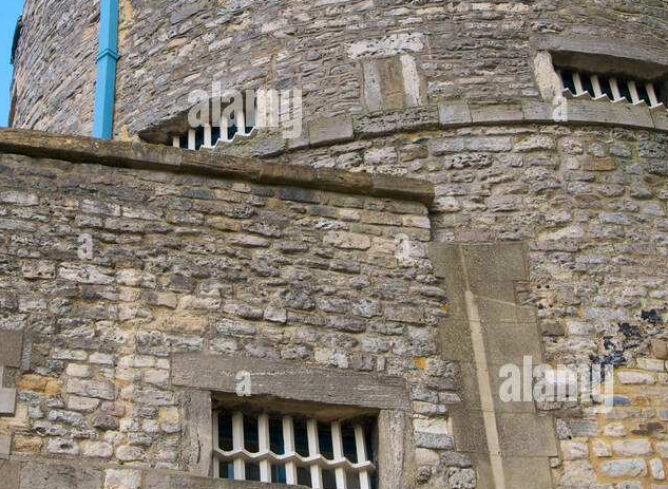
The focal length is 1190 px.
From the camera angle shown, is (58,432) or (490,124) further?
(490,124)

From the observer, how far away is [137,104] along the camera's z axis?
383 inches

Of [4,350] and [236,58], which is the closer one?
[4,350]

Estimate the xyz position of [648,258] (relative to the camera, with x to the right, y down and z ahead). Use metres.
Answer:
(1.99, 0.08, 7.72)

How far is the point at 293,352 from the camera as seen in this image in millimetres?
6730

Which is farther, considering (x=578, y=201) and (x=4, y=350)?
(x=578, y=201)

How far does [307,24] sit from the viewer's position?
926 centimetres

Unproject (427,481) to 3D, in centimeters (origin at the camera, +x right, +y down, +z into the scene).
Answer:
(50, 126, 651)

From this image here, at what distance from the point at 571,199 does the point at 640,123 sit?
938 millimetres

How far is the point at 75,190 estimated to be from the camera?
697 centimetres

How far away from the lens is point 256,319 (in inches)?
268

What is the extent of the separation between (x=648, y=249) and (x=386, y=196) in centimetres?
171

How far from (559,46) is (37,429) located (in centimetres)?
494

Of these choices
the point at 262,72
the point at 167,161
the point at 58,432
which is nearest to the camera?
the point at 58,432

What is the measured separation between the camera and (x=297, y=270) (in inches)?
278

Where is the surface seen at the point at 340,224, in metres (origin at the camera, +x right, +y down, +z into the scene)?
(0.04, -0.13, 7.35)

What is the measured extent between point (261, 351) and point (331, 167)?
6.53ft

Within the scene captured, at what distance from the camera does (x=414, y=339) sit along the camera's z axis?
276 inches

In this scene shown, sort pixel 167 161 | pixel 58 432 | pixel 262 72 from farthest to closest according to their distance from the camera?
pixel 262 72 > pixel 167 161 > pixel 58 432

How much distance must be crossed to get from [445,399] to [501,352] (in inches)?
20.6

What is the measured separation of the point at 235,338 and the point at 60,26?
5717 millimetres

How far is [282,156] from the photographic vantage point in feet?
28.1

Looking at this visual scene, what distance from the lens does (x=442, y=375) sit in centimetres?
692
